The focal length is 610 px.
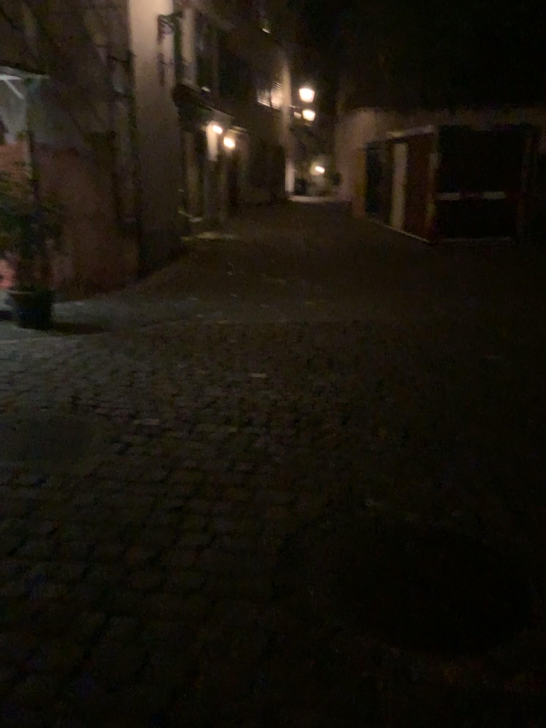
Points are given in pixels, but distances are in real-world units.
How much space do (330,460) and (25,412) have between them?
205 cm

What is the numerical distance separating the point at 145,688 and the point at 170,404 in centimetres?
252

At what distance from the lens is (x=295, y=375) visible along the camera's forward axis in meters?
4.93

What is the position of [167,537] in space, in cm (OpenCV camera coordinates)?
(-43, 75, 252)

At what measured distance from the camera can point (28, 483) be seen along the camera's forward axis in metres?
2.99

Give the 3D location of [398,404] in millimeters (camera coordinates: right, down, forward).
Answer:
(876, 332, 4219)

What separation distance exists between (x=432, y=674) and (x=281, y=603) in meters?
0.55

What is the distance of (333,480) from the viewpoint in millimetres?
3031

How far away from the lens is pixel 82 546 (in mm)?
2461

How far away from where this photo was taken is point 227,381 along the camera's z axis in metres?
4.74

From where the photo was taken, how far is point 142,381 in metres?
4.73

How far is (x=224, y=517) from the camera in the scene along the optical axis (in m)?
2.67

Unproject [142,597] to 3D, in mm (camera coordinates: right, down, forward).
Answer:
(-457, 851, 2145)

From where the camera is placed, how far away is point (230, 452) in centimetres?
335

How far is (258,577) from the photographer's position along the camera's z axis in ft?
7.41
